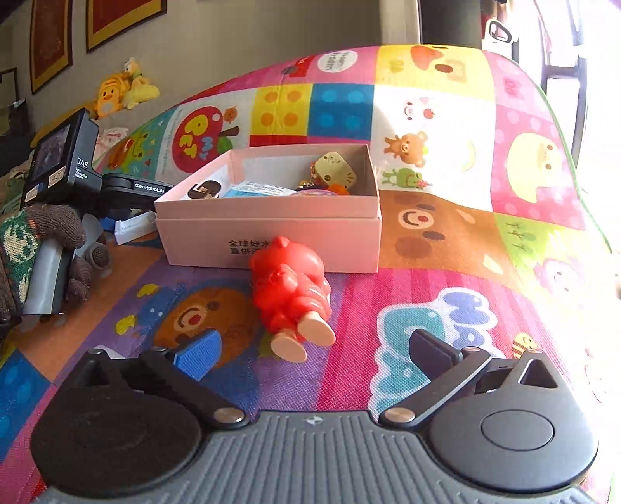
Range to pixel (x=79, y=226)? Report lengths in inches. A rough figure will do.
Estimated at 8 in.

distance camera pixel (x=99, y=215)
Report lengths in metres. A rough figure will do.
The camera is 0.25 m from pixel (x=99, y=215).

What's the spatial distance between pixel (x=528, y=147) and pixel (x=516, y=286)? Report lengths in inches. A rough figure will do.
My estimate is 11 in.

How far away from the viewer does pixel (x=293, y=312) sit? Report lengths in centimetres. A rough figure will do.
It's about 16 cm away.

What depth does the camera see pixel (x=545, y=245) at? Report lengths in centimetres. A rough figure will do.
32 cm.

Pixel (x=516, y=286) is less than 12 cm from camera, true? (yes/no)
No.

